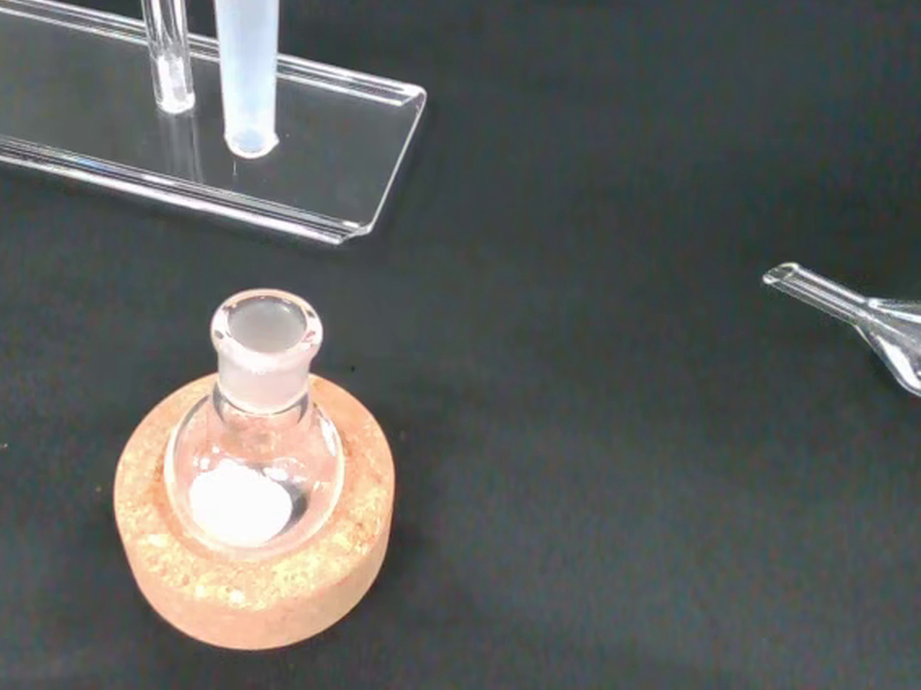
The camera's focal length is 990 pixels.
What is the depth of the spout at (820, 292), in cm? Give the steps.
True size ≈ 3.9 cm
Edges: (772, 269), (868, 316)
Apparent size = √((868 - 772)² + (316 - 269)²) = 107 px
Distance from the camera = focal length × true size / apparent size = 990 × 3.9 / 107 = 36.1 cm
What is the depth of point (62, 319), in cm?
35.1
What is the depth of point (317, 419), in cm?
27.3
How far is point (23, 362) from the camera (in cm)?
33.8
